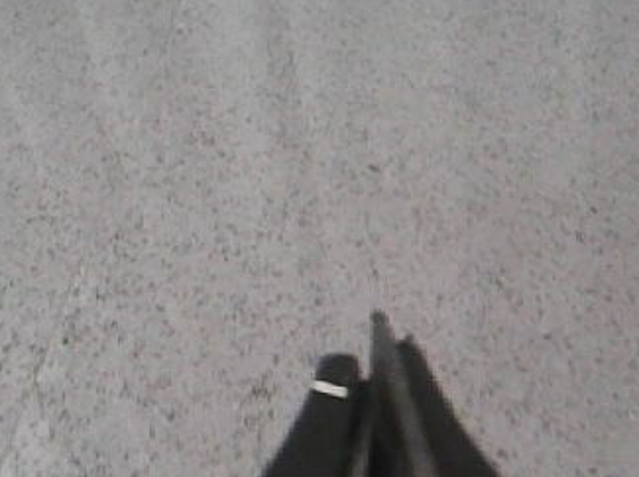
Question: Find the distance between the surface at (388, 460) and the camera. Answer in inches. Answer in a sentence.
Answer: The surface at (388, 460) has a depth from the camera of 3.5 in.

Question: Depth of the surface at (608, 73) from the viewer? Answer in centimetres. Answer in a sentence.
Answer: The surface at (608, 73) lies at roughly 47.9 cm from the camera.

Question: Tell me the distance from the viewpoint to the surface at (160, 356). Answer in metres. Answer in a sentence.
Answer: The estimated depth of the surface at (160, 356) from the camera is 0.364 m.

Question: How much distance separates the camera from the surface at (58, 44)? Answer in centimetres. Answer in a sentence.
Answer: The surface at (58, 44) appears at a camera distance of 57.4 cm.

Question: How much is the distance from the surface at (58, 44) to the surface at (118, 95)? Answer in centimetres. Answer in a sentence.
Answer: The surface at (118, 95) lies at a distance from the surface at (58, 44) of about 8.3 cm.

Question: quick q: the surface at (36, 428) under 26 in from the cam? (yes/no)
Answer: Yes.

